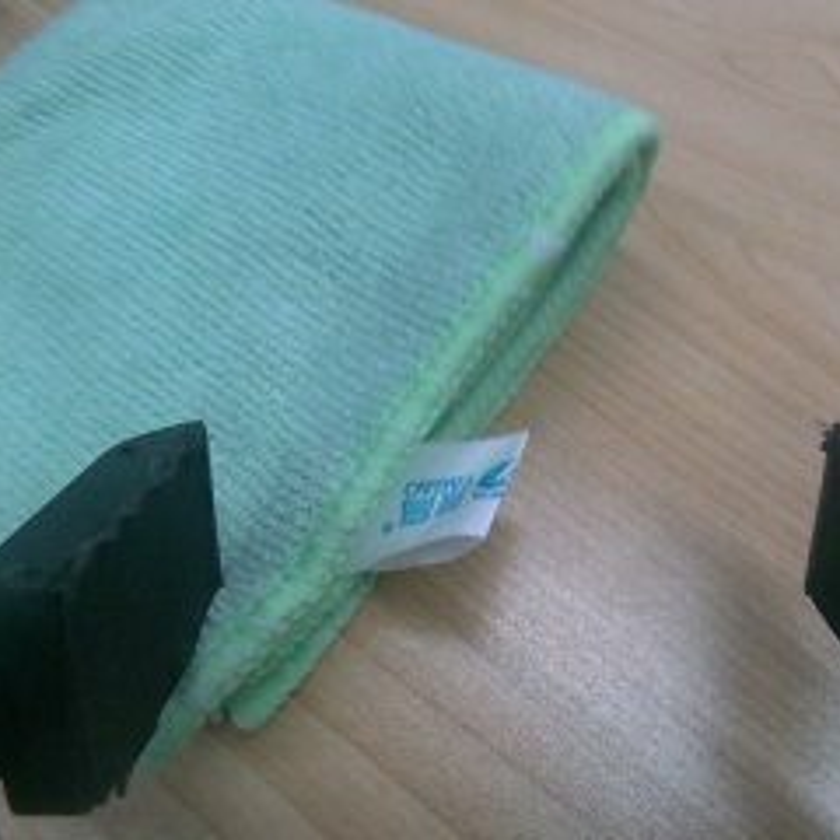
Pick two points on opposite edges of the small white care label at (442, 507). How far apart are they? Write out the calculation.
True size ≈ 1.2 cm
Edge pixels: (399, 481), (486, 534)
Size in pixels = √((486 − 399)² + (534 − 481)²) = 102 px
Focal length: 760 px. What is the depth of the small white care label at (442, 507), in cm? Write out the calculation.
Distance = focal length × true size ÷ size in pixels = 760 × 1.2 ÷ 102 = 8.9 cm
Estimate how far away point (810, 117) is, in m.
0.164
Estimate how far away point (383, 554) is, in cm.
9.1
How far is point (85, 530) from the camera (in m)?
0.067
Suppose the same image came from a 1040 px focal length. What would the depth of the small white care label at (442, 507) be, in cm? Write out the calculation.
Distance = focal length × true size ÷ size in pixels = 1040 × 1.2 ÷ 102 = 12.2 cm
